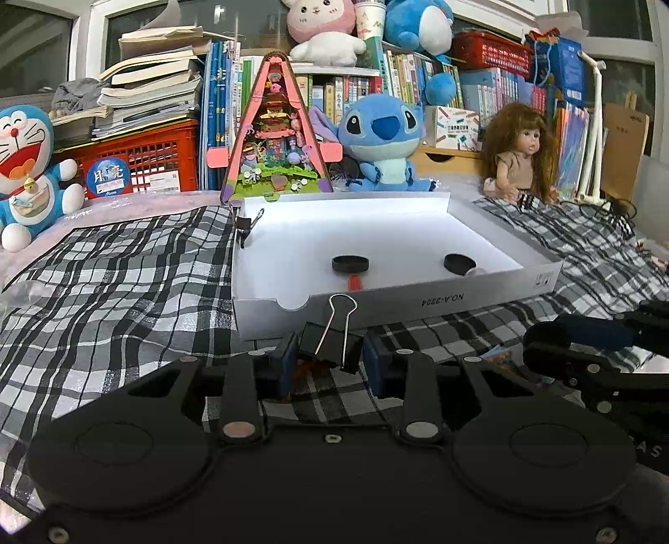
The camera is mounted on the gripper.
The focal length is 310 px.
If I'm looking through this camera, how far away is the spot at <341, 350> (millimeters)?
148 millimeters
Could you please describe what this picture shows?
A black gripper faces a shallow white box on a black and white checked cloth, with plush toys, a doll and rows of books behind it.
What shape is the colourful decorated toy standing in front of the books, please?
Triangular
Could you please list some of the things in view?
Plush toys, books, a doll, baskets, binder clips
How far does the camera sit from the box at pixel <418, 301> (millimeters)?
213 millimeters
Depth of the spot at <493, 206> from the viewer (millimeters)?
460 millimeters
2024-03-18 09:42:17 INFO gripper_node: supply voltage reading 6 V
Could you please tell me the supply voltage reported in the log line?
6 V
